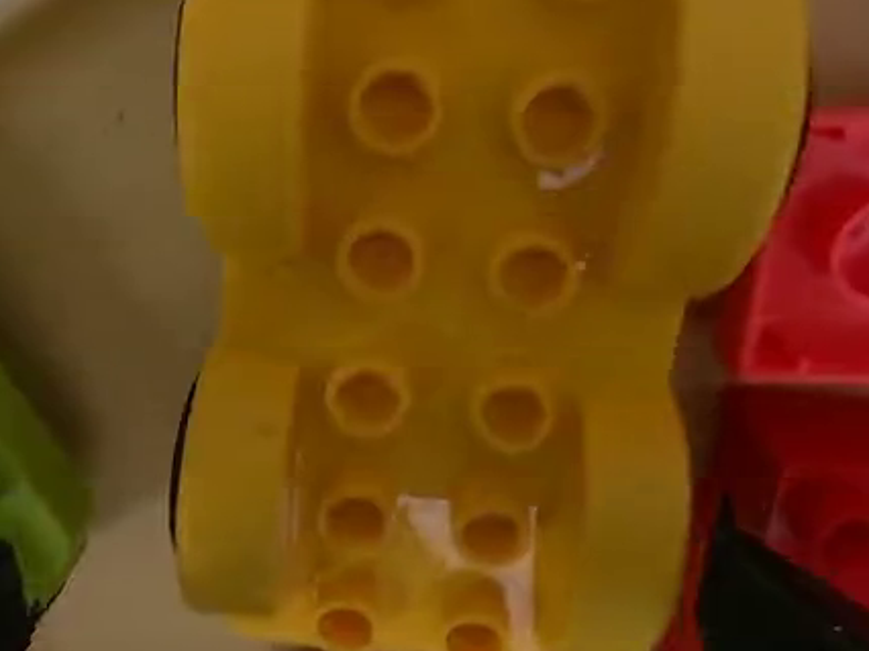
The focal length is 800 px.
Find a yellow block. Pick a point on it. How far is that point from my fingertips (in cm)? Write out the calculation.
Where the fingertips would meet: pixel (362, 578), depth ≈ 9.5 cm
Yellow block: pixel (492, 88), depth ≈ 7.8 cm
Ahead = object depth − fingertip depth = 7.8 − 9.5 = -1.7 cm
Right of the fingertips ≈ 1.3 cm
Down from the fingertips ≈ -5.4 cm
Straight-line distance = √(ahead² + right² + down²) = √((-1.7)² + 1.3² + (-5.4)²) = 5.8 cm
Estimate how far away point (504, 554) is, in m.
0.091
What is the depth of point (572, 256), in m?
0.081
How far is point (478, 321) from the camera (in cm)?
8.5
